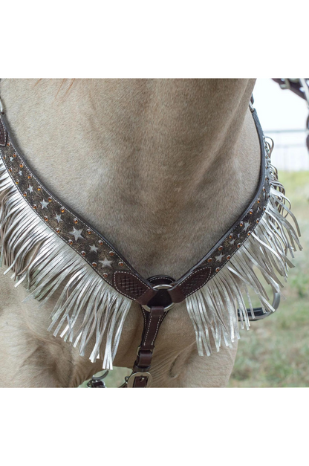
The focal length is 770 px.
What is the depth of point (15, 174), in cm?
124.7
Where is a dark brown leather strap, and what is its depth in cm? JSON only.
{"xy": [146, 347], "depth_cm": 132.4}
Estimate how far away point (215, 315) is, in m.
1.306
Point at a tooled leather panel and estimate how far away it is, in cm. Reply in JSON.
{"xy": [233, 233], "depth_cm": 126.0}
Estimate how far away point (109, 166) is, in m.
1.188
